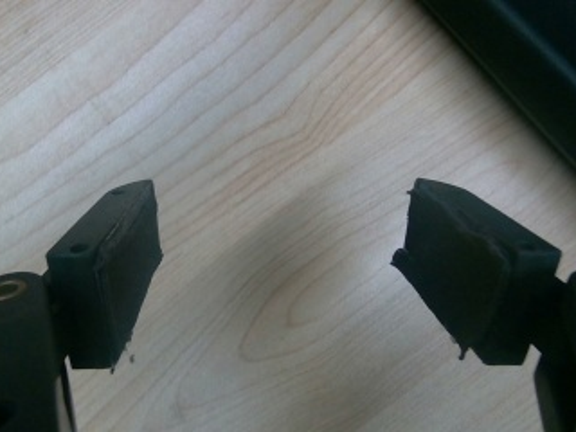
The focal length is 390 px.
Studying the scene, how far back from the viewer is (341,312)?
0.488 feet

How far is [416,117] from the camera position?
0.152m

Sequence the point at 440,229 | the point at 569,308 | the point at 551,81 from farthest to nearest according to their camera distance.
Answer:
the point at 551,81
the point at 440,229
the point at 569,308

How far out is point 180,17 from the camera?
0.480 feet

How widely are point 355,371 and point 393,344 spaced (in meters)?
0.017

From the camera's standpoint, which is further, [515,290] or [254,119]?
[254,119]

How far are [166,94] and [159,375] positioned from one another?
107 mm

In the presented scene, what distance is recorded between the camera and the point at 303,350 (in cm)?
14.7

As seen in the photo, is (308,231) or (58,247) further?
(308,231)

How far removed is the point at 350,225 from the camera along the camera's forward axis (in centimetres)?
15.0

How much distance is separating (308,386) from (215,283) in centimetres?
5.2

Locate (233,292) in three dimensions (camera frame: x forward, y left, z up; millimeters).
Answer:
(146, 21, -29)

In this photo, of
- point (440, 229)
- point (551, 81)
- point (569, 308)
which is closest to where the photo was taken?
point (569, 308)

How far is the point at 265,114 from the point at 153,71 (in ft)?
0.151

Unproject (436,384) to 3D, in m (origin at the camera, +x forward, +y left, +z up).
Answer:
(0.151, -0.055, -0.063)

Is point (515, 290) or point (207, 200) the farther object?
point (207, 200)

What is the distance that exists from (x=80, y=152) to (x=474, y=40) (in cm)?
14.8

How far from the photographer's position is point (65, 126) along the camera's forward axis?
143 mm

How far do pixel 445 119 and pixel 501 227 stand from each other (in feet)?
0.270

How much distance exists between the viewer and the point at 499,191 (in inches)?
6.05

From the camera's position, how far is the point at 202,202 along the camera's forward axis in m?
0.146

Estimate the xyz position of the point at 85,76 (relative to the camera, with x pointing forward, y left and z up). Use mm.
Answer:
(143, 78, 54)

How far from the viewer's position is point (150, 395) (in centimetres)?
14.3
